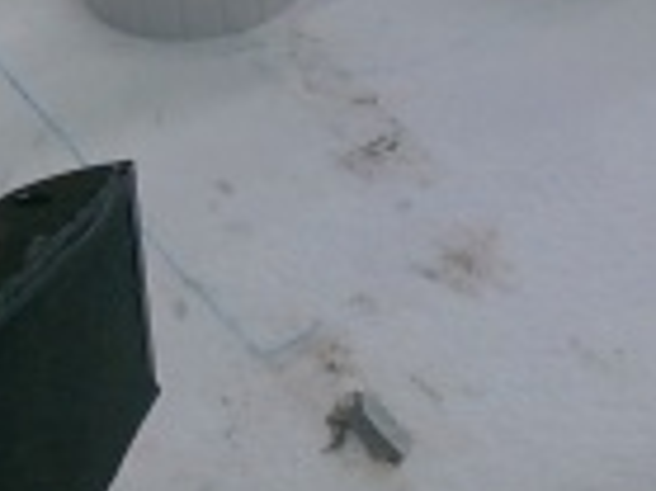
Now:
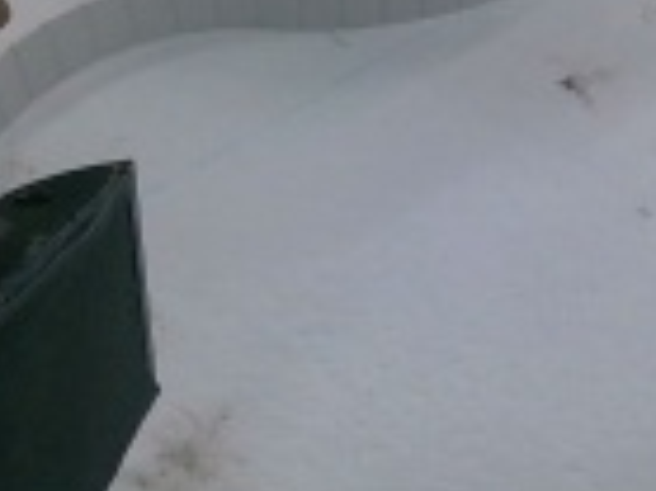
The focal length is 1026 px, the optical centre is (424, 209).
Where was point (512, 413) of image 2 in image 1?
out of view
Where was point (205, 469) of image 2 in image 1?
[481, 268]
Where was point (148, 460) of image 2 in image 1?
[434, 258]
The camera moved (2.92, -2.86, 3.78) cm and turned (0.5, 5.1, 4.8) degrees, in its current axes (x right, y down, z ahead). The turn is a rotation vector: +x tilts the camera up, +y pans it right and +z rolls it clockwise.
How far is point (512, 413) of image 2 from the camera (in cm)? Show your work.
Same point in image 1: out of view, so can't triangulate
Estimated depth: about 17.4 cm
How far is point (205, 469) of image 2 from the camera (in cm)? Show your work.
Same point in image 1: (481, 268)
Lens distortion: small
With the camera's turn undone = (481, 268) rotated by (-0.5, -5.1, -4.8) degrees = (395, 276)
Disparity in y = 276 - 469 = -193 px
Pixels from centre = 276 - 209 = 67 px
Depth = (focal length * move down - pixels from centre * move ahead) / disparity = (1026 * (-2.86) - 67 * 3.78) / (-193) = (-2934.36 - 253.26) / (-193) = -3187.62 / (-193) = 16.5 cm
